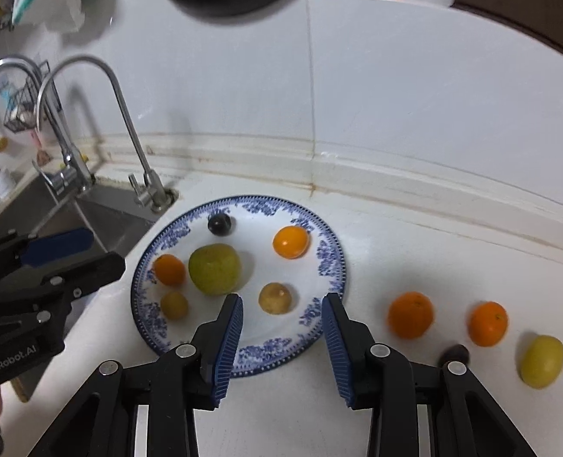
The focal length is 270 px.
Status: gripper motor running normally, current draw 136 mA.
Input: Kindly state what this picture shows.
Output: The picture shows a robotic gripper above a kitchen counter with a plate of round, fruit-like items, beside a sink.
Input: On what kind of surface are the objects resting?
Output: The objects are resting on a white countertop.
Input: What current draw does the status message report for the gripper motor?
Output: The reported current draw is 136 mA.
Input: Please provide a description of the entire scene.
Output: A patterned plate holding several round, fruit-like items rests on a white countertop, with more round items lying to its right. Black gripper fingers extend into view from the bottom, and another black mechanical part is visible at the left edge. A metal sink with two curved taps stands at the left, in front of a pale wall.
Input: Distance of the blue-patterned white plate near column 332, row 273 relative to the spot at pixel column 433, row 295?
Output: 105 millimeters
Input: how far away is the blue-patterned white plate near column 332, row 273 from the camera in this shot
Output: 245 millimeters
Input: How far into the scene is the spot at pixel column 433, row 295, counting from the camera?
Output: 227 millimeters
